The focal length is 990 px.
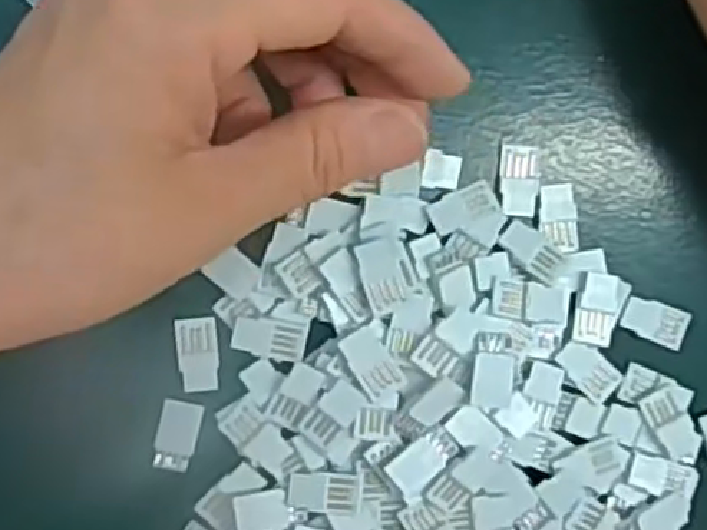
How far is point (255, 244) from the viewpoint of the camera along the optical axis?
27.8cm

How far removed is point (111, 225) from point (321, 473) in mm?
113

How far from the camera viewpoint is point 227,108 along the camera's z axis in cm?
25.6

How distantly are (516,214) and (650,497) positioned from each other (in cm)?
9.4

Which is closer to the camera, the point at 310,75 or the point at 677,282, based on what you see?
the point at 310,75

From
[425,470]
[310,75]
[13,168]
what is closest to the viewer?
[13,168]

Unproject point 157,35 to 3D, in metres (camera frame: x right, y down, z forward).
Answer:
(-0.038, -0.044, 0.190)

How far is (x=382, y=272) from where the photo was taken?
27.1 cm

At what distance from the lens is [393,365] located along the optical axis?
27.5cm

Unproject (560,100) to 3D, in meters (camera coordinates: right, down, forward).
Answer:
(0.060, -0.048, 0.290)

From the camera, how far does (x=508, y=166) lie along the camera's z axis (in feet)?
0.940

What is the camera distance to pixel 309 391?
279 millimetres

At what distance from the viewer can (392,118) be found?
0.763 feet

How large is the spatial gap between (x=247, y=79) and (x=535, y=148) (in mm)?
87

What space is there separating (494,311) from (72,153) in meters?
0.133

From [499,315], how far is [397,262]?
0.110 ft

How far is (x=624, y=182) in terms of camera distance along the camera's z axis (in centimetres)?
29.3

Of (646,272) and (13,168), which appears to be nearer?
(13,168)

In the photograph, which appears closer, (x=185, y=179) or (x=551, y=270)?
(x=185, y=179)

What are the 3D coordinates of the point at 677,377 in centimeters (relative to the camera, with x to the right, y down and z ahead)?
(9.6, 3.3, 29.6)

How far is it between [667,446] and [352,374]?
97mm

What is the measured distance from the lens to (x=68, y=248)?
0.198 metres

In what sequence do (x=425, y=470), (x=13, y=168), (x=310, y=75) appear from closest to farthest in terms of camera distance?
1. (x=13, y=168)
2. (x=310, y=75)
3. (x=425, y=470)
